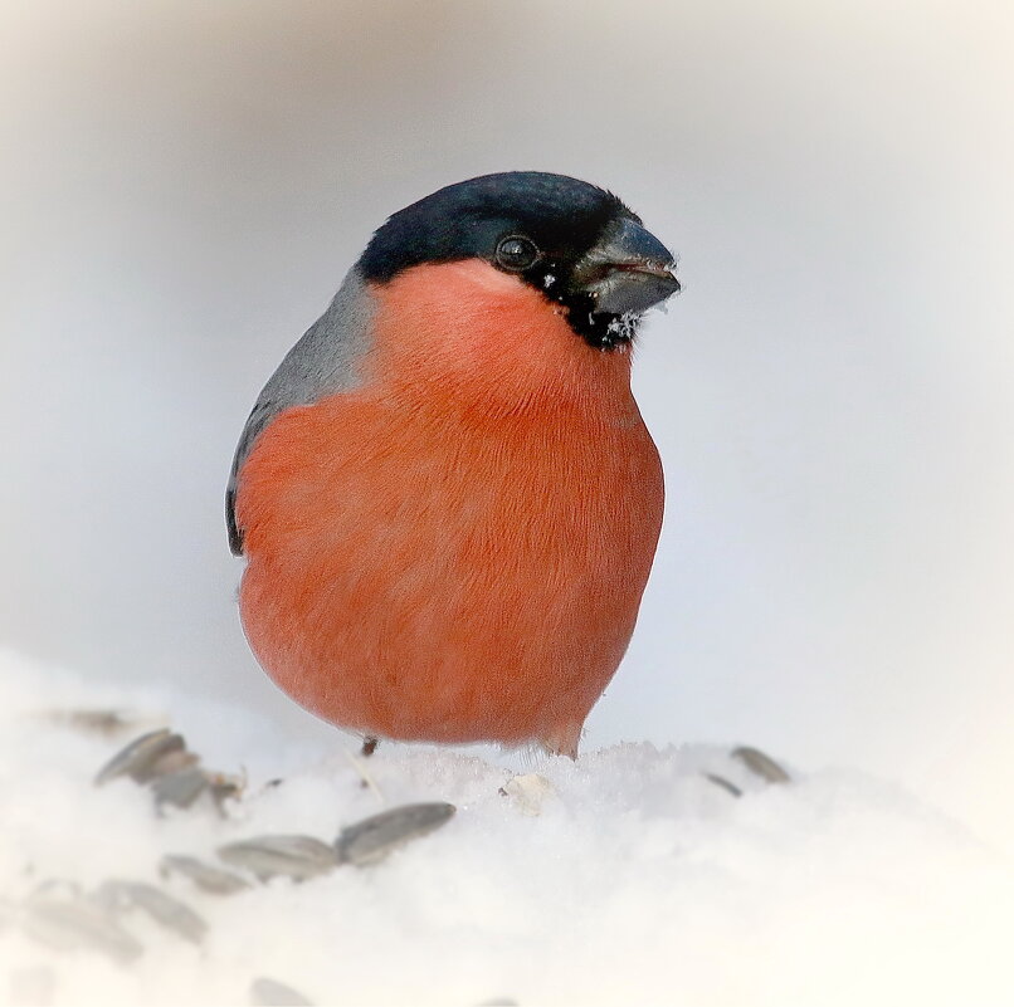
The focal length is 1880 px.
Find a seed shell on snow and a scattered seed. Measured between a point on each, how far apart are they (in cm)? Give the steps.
Seed shell on snow: pixel (281, 856), depth ~ 20.5 cm
Scattered seed: pixel (78, 928), depth ~ 19.9 cm
Offset in the image plane ~ 2.2 cm
Depth offset = 20.5 - 19.9 = 0.6 cm
Total distance = sqrt(offset in the image plane**2 + depth offset**2) = sqrt(2.2**2 + 0.6**2) = 2.3 cm
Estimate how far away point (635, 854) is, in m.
0.215
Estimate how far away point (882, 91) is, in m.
0.306
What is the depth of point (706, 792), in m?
0.232
